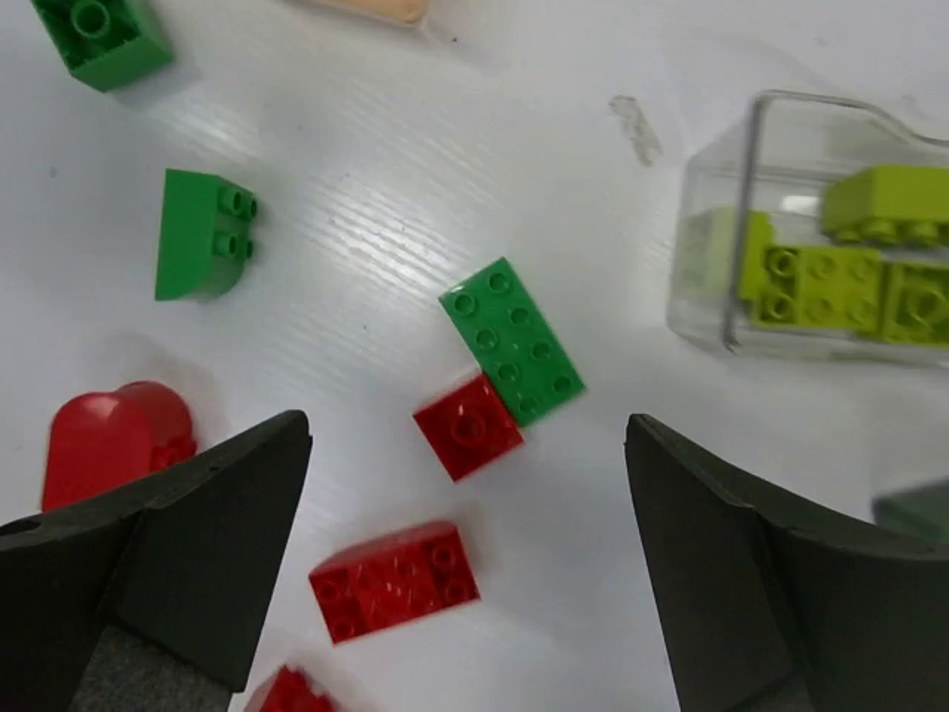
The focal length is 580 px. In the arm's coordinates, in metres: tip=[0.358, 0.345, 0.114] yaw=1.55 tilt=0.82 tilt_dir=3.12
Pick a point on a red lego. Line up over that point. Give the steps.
Red lego: pixel (401, 577)
Spot straight below the gripper: (473, 391)
Gap right in the image ~ -0.028 m
Gap up in the image ~ -0.074 m
Image right, in the arm's axes = (cos(yaw), sin(yaw)) = (cos(1.55), sin(1.55)) = (0.021, 1.000)
Image up, in the arm's axes = (-sin(yaw), cos(yaw)) = (-1.000, 0.021)
Move = gap right * image right + gap up * image up = -0.028 * (0.021, 1.000) + (-0.074) * (-1.000, 0.021) = (0.073, -0.030) m
New position = tip + move = (0.358, 0.345) + (0.073, -0.030) = (0.431, 0.315) m
Length of the move = sqrt(0.073**2 + (-0.030)**2) = 0.079 m
Already lined up (within 0.02 m)? 0.079 >= 0.02, so no
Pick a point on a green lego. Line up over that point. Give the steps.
Green lego: pixel (501, 327)
Spot straight below the gripper: (473, 391)
Gap right in the image ~ 0.010 m
Gap up in the image ~ 0.025 m
Image right, in the arm's axes = (cos(yaw), sin(yaw)) = (cos(1.55), sin(1.55)) = (0.021, 1.000)
Image up, in the arm's axes = (-sin(yaw), cos(yaw)) = (-1.000, 0.021)
Move = gap right * image right + gap up * image up = 0.010 * (0.021, 1.000) + 0.025 * (-1.000, 0.021) = (-0.025, 0.011) m
New position = tip + move = (0.358, 0.345) + (-0.025, 0.011) = (0.333, 0.356) m
Length of the move = sqrt((-0.025)**2 + 0.011**2) = 0.027 m
Already lined up (within 0.02 m)? 0.027 >= 0.02, so no
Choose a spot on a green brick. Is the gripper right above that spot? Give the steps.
Green brick: pixel (887, 203)
Spot straight below the gripper: (473, 391)
Gap right in the image ~ 0.149 m
Gap up in the image ~ 0.069 m
Image right, in the arm's axes = (cos(yaw), sin(yaw)) = (cos(1.55), sin(1.55)) = (0.021, 1.000)
Image up, in the arm's axes = (-sin(yaw), cos(yaw)) = (-1.000, 0.021)
Move = gap right * image right + gap up * image up = 0.149 * (0.021, 1.000) + 0.069 * (-1.000, 0.021) = (-0.066, 0.150) m
New position = tip + move = (0.358, 0.345) + (-0.066, 0.150) = (0.292, 0.495) m
Length of the move = sqrt((-0.066)**2 + 0.150**2) = 0.164 m
Lined up (within 0.02 m)? 0.164 >= 0.02, so no
